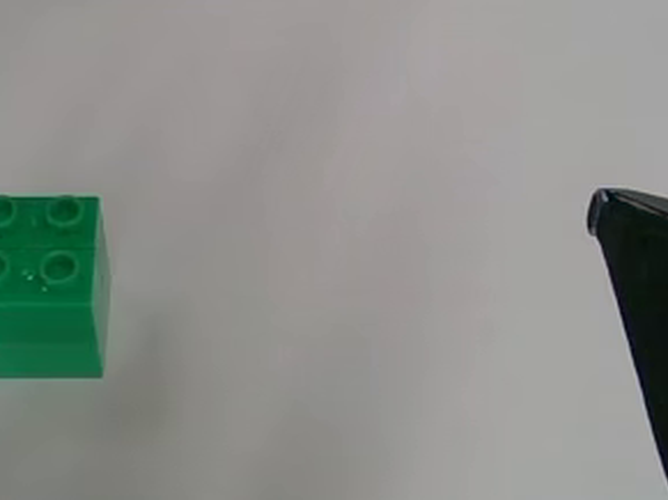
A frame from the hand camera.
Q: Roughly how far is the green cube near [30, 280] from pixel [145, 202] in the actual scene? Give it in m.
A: 0.072 m or so.
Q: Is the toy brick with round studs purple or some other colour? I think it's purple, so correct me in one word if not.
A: Green
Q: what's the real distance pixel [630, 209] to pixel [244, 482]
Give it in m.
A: Roughly 0.143 m.
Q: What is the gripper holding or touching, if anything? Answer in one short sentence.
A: The gripper doesn't appear to be holding or touching any object.
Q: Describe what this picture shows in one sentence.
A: A green toy brick with round studs sits at the left on a plain grey surface, with a black gripper part at the right edge.
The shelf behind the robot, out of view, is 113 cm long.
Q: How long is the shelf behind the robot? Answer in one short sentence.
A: The shelf is 113 cm long.
